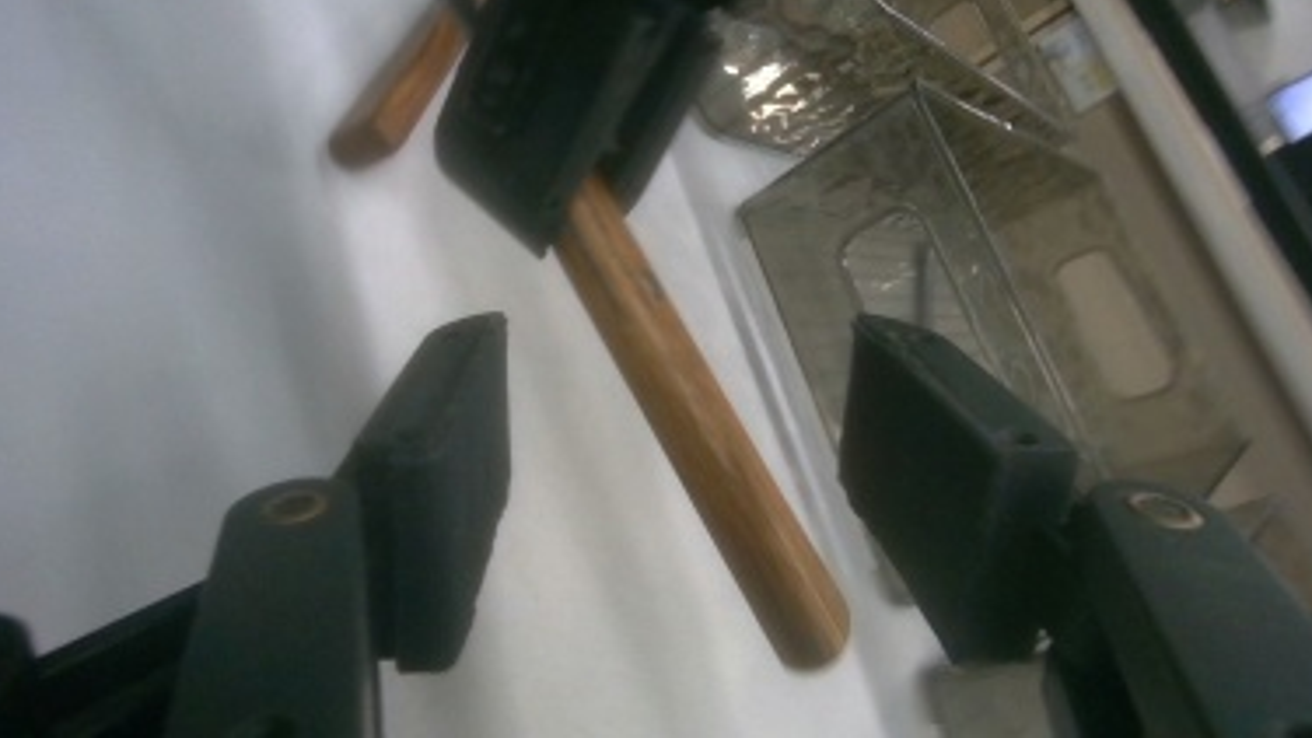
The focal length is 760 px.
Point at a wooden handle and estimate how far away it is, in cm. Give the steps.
Pixel: (774, 564)
Edge pixels: (663, 447), (730, 409)
Size in the image = √((730 - 663)² + (447 - 409)²) = 77 px
Physical size ≈ 1.1 cm
Distance from the camera = focal length · physical size / size in the image = 760 · 1.1 / 77 = 10.9 cm
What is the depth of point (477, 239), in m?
0.190
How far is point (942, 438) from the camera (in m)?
0.079
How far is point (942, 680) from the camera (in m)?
0.231
